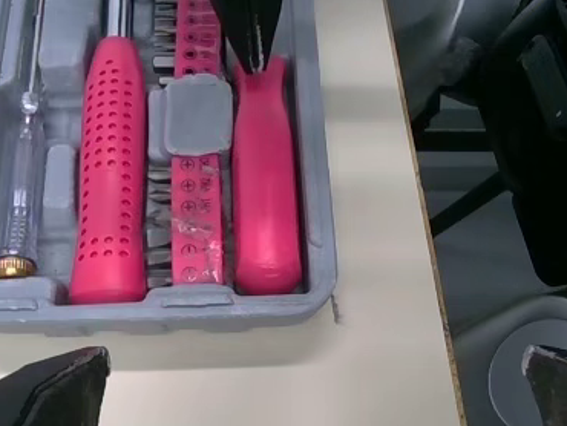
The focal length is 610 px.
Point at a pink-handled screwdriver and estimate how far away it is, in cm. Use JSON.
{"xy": [109, 256], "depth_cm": 18.1}
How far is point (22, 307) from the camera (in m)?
0.17
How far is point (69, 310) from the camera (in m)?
0.17
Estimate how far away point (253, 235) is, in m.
0.19
